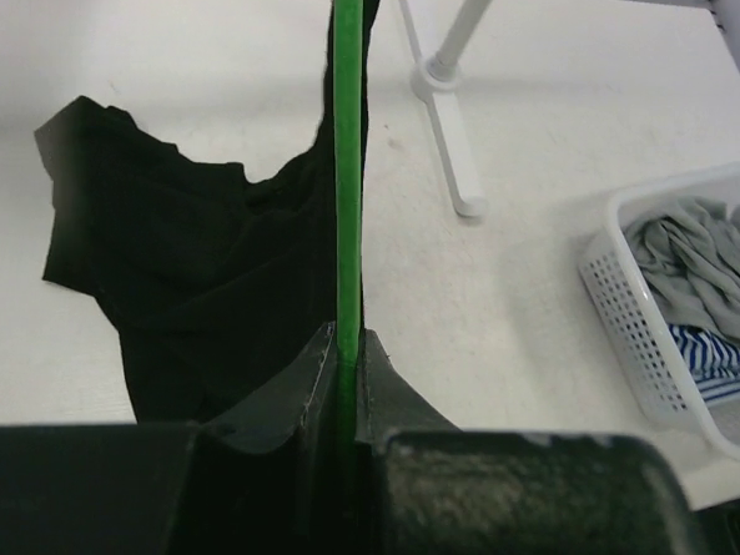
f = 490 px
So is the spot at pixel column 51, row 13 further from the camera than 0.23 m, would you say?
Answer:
Yes
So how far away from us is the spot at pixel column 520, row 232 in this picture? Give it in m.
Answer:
Roughly 0.562 m
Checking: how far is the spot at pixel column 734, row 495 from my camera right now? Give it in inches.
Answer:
Roughly 20.6 in
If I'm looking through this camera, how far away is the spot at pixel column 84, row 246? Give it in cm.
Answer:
Roughly 42.1 cm
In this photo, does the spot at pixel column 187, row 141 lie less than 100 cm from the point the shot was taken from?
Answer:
Yes
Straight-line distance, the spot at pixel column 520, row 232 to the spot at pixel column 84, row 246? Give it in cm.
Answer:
Roughly 44.5 cm
